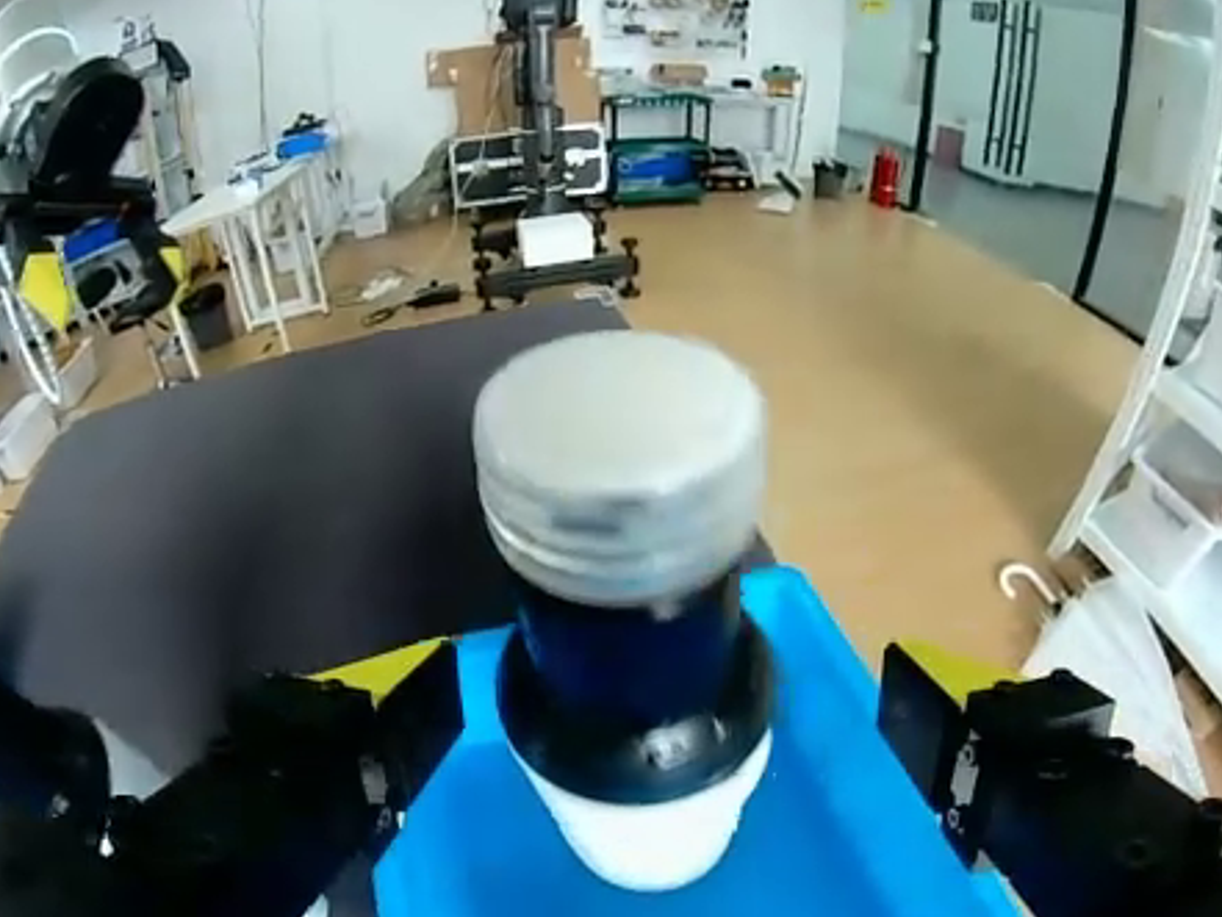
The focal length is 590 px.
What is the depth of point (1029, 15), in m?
2.38
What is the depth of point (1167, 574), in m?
0.92
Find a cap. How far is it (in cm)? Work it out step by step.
Location: (622, 441)
Edge pixels: (477, 468), (763, 468)
Size in the image = 763 - 477 = 286 px
Actual size ≈ 3.5 cm
Distance = focal length · actual size / size in the image = 590 · 3.5 / 286 = 7.2 cm
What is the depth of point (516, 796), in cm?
20.2
